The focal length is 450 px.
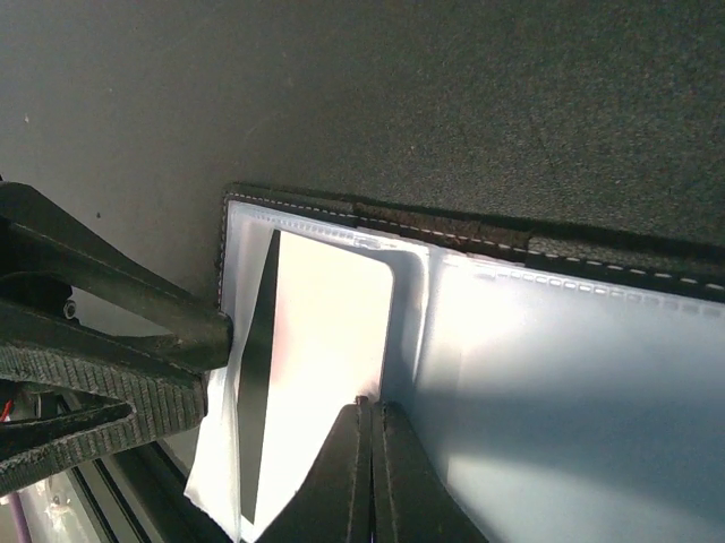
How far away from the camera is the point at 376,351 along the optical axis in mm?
95

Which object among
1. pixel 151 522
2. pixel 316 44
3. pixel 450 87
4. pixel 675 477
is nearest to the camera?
pixel 675 477

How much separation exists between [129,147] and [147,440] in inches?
5.46

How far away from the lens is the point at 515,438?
78 mm

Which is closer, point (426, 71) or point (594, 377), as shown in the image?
point (594, 377)

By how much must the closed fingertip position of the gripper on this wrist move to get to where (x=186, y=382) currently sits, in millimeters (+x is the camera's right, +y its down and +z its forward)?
(-43, -8, 8)

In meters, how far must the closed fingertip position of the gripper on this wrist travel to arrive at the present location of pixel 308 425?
0.02

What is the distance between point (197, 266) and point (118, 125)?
0.09m

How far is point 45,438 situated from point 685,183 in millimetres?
139

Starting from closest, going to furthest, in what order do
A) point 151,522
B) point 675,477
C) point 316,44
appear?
point 675,477
point 316,44
point 151,522

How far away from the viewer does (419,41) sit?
0.09 meters

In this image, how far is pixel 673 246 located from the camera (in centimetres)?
6.4

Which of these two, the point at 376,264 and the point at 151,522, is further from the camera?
the point at 151,522

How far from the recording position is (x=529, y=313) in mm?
76

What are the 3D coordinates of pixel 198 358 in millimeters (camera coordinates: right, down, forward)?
(-46, 25, 128)

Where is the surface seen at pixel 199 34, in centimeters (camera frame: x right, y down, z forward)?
(-5.4, -8.2, 15.0)

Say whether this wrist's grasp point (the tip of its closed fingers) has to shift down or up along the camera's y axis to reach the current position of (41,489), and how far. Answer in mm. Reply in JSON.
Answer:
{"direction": "down", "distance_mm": 115}

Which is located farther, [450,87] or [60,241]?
[60,241]

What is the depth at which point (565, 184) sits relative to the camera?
0.07m

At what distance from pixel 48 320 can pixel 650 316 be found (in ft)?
0.38

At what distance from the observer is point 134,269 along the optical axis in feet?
0.40

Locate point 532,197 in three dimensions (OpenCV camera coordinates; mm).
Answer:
(31, -13, 78)

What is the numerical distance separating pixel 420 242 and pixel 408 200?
0.035 ft

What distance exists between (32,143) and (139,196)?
18.6 cm

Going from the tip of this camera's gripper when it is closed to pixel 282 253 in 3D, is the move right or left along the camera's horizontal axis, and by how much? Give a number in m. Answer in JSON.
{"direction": "left", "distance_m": 0.022}

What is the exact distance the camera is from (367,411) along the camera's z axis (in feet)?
0.30

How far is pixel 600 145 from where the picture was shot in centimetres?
7.0
